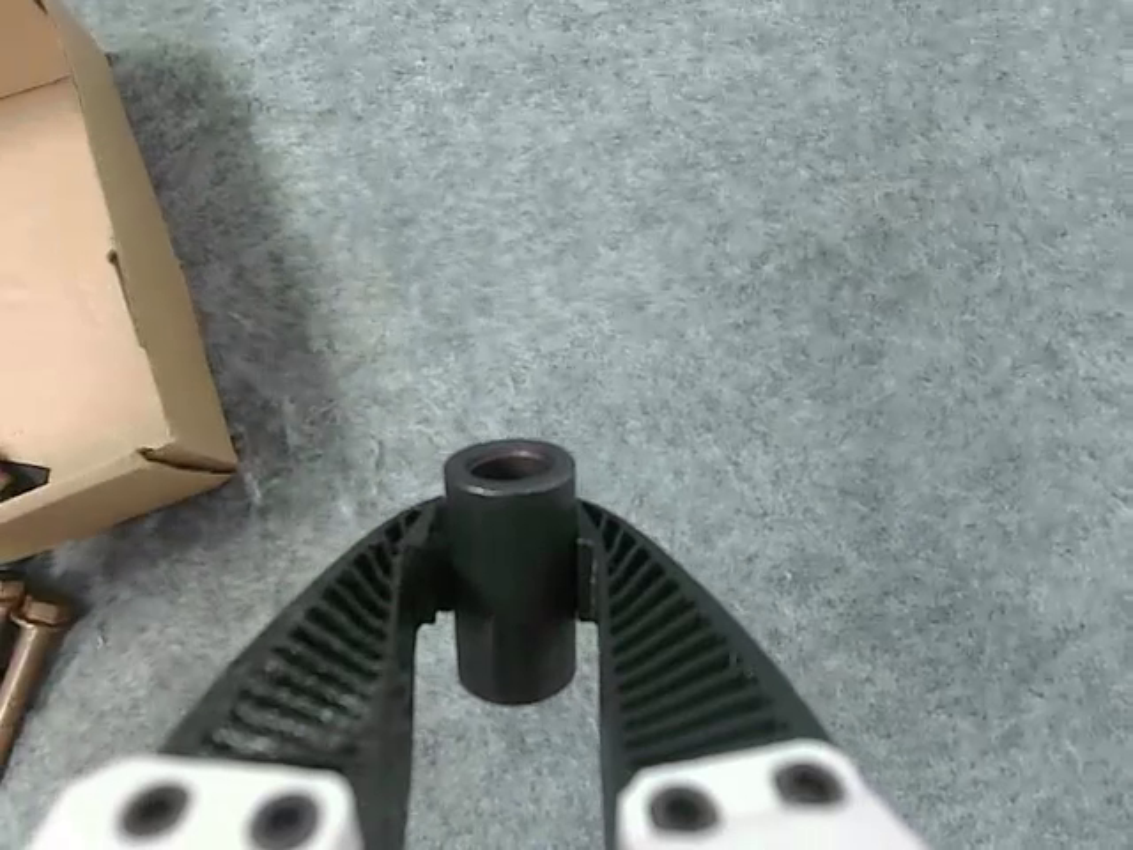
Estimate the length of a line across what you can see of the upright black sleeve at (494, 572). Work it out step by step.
Physical size ≈ 2.0 cm
Edges: (449, 574), (577, 571)
Size in pixels = √((577 - 449)² + (574 - 571)²) = 128 px
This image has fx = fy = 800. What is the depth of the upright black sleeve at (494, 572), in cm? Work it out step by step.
Distance from the camera = focal length · physical size / size in pixels = 800 · 2.0 / 128 = 12.5 cm
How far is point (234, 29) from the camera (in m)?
0.319
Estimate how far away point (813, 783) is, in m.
0.079
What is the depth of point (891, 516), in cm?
28.9
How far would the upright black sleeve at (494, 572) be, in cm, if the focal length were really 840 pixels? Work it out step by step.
Distance from the camera = focal length · physical size / size in pixels = 840 · 2.0 / 128 = 13.1 cm
